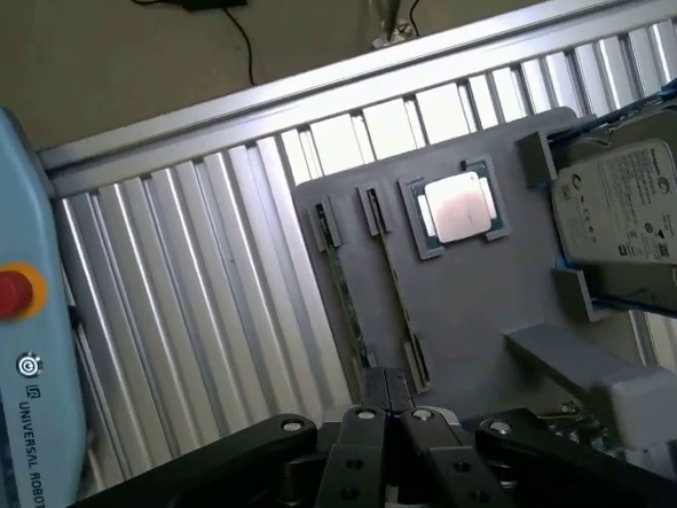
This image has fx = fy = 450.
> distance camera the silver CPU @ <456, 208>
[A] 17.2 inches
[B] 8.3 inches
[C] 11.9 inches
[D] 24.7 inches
C
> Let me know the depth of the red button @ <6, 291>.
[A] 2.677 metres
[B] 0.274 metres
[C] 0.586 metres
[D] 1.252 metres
B
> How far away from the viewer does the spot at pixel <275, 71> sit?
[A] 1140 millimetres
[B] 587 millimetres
A
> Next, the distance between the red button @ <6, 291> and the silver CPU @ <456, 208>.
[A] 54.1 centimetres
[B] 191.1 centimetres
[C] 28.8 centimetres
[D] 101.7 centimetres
C
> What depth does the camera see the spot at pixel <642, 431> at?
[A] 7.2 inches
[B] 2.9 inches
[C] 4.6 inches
A
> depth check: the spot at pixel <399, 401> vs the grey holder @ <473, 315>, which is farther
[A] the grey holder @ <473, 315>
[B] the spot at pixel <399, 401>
A
